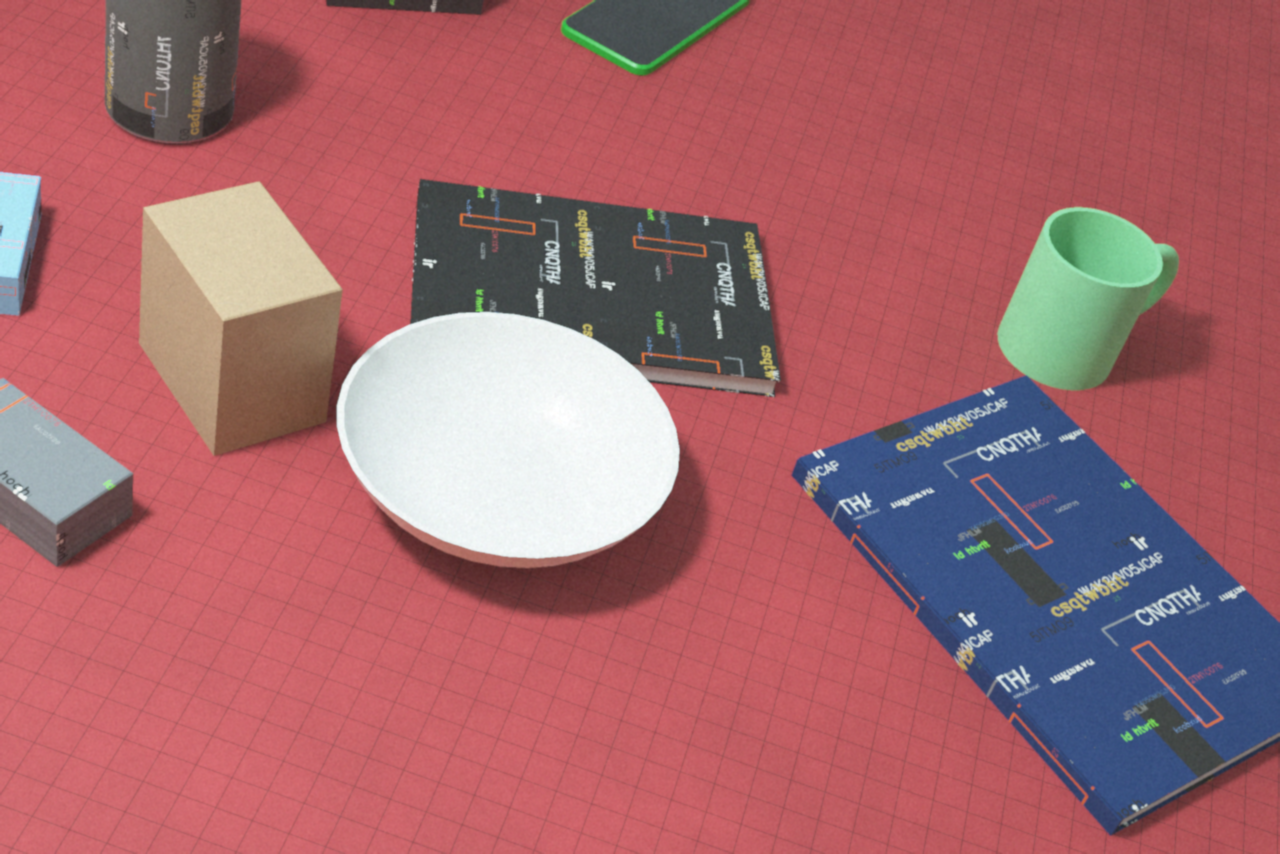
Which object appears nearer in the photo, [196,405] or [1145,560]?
[196,405]

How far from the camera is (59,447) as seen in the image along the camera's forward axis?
2.887 ft

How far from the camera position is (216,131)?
1110 millimetres

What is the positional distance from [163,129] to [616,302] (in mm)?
279

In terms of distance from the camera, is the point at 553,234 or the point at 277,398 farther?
the point at 553,234

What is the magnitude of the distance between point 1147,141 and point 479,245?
51.7 cm

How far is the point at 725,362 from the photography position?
1.045 m

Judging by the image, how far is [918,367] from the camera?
3.599 ft

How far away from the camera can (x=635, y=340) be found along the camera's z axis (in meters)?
1.043

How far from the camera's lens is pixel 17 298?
97.0 centimetres

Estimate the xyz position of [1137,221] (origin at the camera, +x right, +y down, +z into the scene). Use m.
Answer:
(0.326, -0.135, 1.250)

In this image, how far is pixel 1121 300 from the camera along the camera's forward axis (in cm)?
106.4

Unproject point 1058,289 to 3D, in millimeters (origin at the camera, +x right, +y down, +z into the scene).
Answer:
(235, -77, 1071)

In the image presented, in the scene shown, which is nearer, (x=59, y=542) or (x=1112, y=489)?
(x=59, y=542)

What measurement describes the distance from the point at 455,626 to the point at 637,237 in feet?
1.014

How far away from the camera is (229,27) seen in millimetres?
1068

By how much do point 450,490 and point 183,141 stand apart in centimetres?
30.0
